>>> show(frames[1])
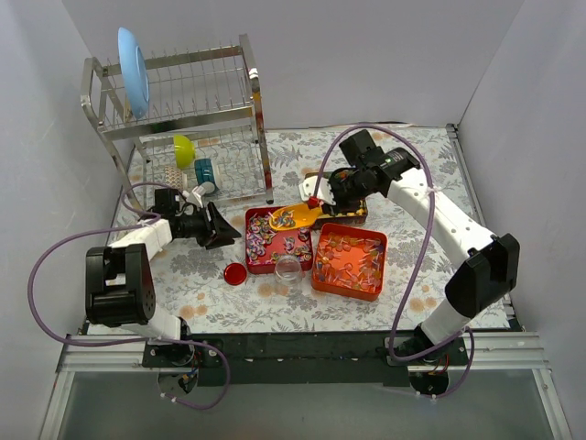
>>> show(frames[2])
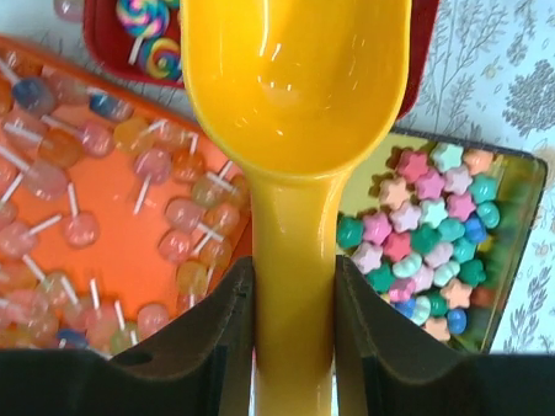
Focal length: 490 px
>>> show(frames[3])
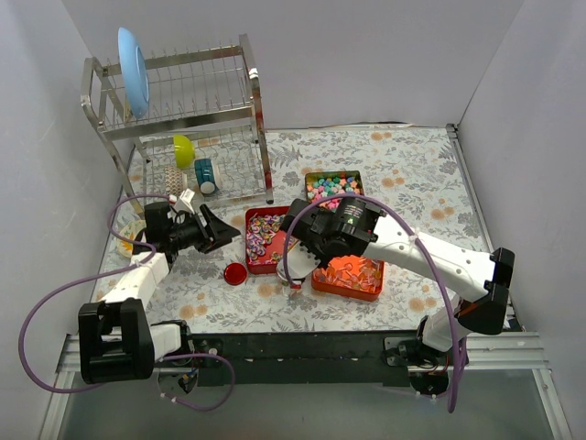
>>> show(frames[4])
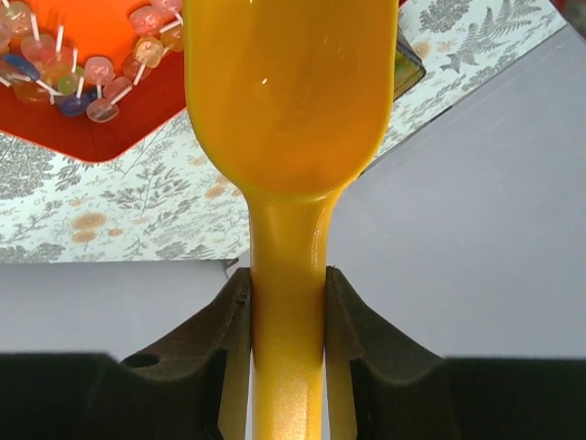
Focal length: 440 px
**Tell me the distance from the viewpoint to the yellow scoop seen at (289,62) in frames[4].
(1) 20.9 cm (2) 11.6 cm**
(2) 11.6 cm

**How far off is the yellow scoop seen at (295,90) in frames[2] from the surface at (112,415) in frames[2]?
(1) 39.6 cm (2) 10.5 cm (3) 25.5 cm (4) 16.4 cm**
(2) 10.5 cm

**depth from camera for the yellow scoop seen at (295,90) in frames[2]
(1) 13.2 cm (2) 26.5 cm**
(1) 13.2 cm

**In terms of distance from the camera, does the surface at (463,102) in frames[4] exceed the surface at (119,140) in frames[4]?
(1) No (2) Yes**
(2) Yes

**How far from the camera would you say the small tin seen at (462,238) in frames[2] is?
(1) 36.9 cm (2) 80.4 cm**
(1) 36.9 cm

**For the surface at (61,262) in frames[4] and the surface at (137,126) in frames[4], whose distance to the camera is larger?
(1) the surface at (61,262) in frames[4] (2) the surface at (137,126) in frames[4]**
(1) the surface at (61,262) in frames[4]

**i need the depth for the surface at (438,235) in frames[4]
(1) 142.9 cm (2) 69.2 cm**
(2) 69.2 cm

